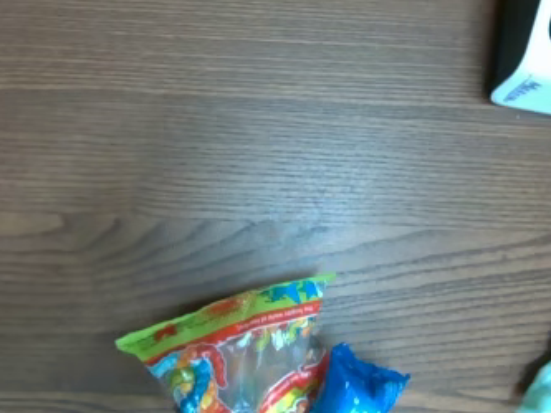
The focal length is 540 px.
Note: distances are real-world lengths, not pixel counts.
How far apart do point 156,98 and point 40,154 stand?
90 mm

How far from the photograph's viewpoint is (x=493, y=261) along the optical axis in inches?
16.01

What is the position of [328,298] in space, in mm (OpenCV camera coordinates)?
(39, 67, 391)

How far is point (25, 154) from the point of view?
1.230 feet

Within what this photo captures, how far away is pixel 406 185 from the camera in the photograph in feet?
1.32

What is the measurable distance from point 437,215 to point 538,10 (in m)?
0.15

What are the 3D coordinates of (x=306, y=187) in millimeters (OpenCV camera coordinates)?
(23, -13, 395)

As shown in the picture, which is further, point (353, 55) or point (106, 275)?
point (353, 55)

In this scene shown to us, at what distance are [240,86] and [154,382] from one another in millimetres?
221

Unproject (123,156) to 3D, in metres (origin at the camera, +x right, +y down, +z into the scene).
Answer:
(-0.108, -0.035, 0.382)

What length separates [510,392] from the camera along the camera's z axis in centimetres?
40.0

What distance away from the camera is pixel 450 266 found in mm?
403

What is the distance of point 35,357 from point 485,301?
1.079ft

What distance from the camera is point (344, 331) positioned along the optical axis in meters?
0.39

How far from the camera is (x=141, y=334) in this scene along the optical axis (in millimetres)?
314

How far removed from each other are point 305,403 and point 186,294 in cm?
11.2

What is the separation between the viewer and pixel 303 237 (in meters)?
0.39

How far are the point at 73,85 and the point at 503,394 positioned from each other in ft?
1.28

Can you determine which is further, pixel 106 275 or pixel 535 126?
pixel 535 126

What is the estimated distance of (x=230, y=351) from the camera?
32.4 cm
